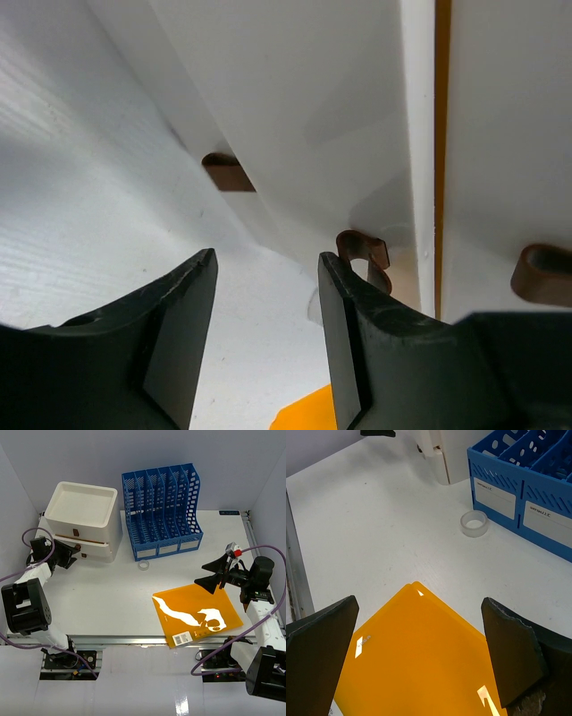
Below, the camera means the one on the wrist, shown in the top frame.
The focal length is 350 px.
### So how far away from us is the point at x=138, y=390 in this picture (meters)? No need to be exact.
around 0.07 meters

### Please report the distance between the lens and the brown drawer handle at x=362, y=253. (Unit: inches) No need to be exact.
around 5 inches

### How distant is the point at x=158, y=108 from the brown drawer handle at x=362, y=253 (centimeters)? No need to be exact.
around 14 centimeters

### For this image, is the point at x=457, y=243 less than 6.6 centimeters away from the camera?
no

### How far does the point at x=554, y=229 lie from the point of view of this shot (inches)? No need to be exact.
around 4 inches

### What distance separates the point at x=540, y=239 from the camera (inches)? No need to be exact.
around 4 inches

